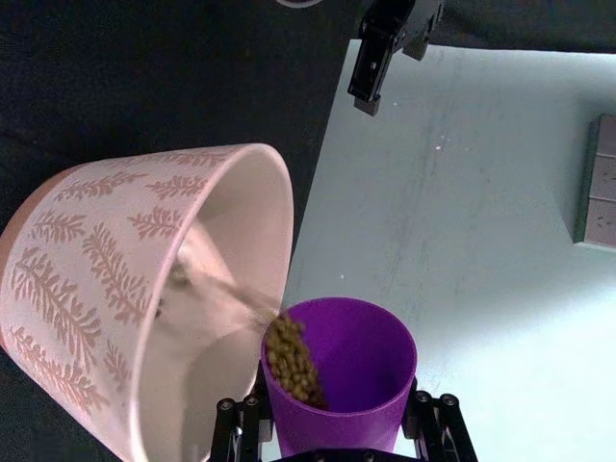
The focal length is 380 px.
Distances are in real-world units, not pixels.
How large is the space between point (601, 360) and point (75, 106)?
90.0 cm

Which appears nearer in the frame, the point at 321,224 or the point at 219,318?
the point at 219,318

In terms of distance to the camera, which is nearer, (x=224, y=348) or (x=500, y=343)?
(x=224, y=348)

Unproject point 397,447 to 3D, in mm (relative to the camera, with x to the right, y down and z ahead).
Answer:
(177, 425, 741)

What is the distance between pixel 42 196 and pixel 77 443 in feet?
0.476

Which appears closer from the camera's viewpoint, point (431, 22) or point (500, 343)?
point (431, 22)

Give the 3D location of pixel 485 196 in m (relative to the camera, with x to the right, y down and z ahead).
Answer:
(0.374, -0.073, 0.792)

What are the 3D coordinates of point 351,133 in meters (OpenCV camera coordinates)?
(0.102, -0.226, 0.870)

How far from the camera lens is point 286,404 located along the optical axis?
12.6cm

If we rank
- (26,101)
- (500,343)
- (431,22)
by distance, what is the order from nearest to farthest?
1. (26,101)
2. (431,22)
3. (500,343)

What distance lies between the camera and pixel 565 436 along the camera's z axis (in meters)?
0.697

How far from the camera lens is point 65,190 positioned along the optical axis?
0.435ft

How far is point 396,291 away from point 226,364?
0.634 meters

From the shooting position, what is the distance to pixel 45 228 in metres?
0.123

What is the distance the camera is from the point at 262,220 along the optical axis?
0.675ft

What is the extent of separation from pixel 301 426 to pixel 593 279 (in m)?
0.823

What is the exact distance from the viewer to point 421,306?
77.6cm

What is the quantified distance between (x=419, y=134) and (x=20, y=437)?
2.724 ft

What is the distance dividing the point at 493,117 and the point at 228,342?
2.676 feet

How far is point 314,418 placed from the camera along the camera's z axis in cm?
12.1

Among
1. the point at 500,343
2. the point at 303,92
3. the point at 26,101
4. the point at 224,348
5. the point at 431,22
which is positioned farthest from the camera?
the point at 500,343

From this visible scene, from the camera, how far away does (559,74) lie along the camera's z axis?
0.809 metres

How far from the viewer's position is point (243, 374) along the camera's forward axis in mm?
201
